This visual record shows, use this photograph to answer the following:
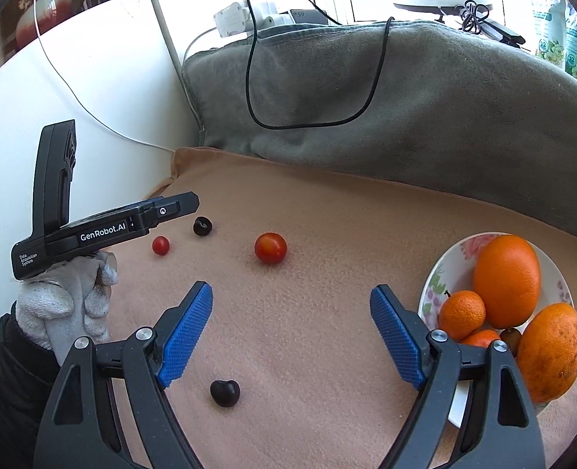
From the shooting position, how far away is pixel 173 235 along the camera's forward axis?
311 mm

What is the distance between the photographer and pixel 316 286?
0.710ft

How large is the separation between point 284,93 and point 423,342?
276 millimetres

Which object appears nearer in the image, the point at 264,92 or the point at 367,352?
the point at 367,352

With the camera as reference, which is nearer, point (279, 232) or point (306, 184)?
point (279, 232)

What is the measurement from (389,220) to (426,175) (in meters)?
0.066

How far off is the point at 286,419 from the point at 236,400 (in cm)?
4.1

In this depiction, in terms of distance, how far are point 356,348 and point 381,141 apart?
19.5cm

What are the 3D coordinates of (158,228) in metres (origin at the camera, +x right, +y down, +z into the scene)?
(-0.200, -0.007, 0.329)

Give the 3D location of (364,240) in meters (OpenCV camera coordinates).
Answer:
(0.078, 0.007, 0.235)

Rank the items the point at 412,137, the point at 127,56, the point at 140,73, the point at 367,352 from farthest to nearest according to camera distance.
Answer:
1. the point at 140,73
2. the point at 127,56
3. the point at 412,137
4. the point at 367,352

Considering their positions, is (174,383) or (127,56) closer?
(174,383)

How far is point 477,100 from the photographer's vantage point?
132mm

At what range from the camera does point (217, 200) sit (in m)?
0.336

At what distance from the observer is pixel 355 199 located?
272mm

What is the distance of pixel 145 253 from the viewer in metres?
0.299

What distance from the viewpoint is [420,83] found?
16.0 cm

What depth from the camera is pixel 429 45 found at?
0.132 metres

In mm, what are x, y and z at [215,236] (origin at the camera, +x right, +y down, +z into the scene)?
(-91, 3, 290)

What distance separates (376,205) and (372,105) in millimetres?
112

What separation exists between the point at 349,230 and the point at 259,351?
0.151 m

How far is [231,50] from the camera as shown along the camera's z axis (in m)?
0.256

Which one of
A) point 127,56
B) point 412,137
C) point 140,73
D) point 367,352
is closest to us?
point 367,352
